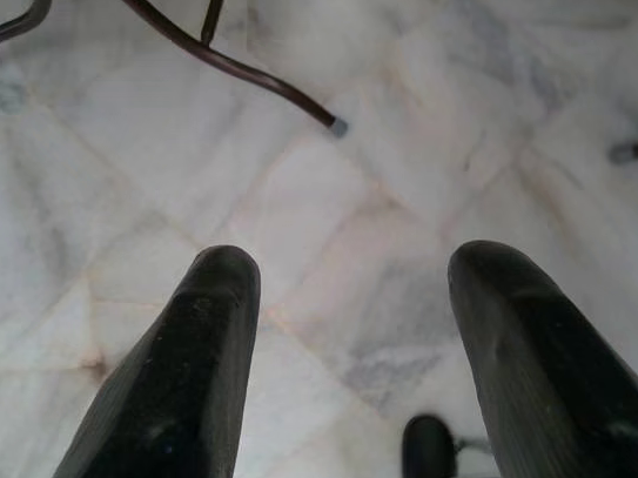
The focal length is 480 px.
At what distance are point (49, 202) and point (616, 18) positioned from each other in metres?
1.008

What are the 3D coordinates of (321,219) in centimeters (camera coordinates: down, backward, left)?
(-2.9, -70.3, -0.2)

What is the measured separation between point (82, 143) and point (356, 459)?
635 millimetres

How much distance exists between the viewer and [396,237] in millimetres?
689

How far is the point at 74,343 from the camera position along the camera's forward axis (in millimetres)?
678

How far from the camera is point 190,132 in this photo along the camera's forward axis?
76.1cm

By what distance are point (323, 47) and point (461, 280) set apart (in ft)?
2.556

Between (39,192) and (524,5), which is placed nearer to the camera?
(39,192)

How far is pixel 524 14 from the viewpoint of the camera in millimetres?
833

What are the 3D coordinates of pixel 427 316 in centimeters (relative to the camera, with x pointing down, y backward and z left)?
(10.7, -65.7, -14.8)

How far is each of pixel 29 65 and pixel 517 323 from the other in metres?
0.973

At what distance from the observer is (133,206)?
2.391ft

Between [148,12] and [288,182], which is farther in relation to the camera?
[288,182]

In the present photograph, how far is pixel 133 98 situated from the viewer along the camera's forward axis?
79.4 cm

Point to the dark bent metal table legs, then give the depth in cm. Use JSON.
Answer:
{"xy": [199, 42], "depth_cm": 63.2}

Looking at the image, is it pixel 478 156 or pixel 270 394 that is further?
pixel 478 156

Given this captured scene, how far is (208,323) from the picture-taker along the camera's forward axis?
0.066 meters

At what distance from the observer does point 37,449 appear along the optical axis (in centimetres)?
64.4
